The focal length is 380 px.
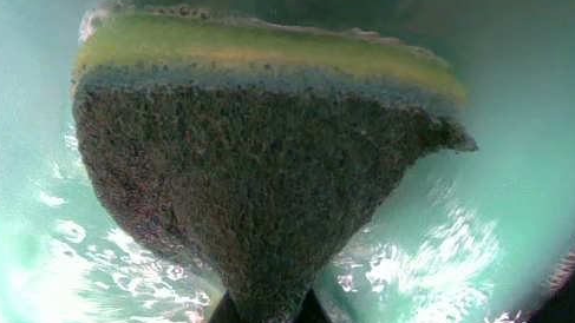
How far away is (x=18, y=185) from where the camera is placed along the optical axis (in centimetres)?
9.1

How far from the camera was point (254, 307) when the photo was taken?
7.7 centimetres

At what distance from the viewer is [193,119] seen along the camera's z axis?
70 millimetres

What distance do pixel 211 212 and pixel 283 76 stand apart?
3.1cm

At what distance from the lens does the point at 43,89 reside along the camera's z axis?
0.078 m

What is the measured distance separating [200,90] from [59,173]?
48 millimetres

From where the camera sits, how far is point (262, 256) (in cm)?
7.7

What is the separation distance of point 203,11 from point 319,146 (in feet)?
0.110

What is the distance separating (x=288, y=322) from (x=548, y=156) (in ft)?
0.228

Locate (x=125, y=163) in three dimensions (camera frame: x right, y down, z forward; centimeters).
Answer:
(-3.3, 0.0, 7.7)

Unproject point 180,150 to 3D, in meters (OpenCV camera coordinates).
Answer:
(-0.021, -0.002, 0.073)

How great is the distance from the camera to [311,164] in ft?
0.242

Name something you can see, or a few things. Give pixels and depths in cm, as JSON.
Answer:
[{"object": "sponge", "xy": [267, 153], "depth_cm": 7.2}]

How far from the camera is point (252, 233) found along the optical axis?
0.254 feet

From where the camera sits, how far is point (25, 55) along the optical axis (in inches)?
2.94
